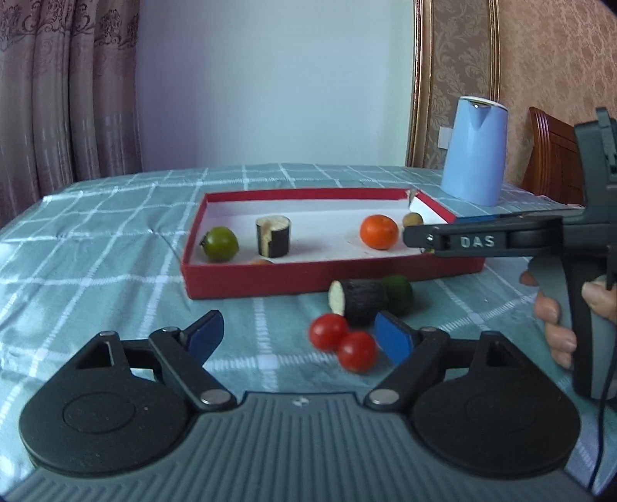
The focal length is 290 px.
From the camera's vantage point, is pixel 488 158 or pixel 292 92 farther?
pixel 292 92

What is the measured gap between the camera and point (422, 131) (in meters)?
1.013

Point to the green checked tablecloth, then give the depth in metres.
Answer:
[116,239], 0.318 metres

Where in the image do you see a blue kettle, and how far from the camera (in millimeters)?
[474,151], 510 millimeters

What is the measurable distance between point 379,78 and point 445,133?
1.165 feet

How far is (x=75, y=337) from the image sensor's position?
0.555ft

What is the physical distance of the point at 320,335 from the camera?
0.602 feet

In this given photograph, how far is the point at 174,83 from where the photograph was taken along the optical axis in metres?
1.068

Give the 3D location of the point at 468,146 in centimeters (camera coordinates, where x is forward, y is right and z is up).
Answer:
(52.0, 36.5, 21.2)

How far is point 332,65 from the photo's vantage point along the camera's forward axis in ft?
3.347

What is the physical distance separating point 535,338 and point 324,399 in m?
0.240

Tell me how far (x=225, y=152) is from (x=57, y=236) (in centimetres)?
98.3

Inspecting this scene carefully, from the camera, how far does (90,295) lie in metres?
0.218

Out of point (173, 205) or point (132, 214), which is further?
point (173, 205)

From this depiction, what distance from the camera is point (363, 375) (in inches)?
6.69

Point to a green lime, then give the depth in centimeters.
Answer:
(399, 294), 21.5 centimeters

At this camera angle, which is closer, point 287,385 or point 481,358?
point 481,358

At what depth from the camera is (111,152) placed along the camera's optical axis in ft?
3.382

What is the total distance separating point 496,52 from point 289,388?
1.409m

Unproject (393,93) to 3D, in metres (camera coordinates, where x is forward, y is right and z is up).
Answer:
(1.047, 0.395, 0.636)
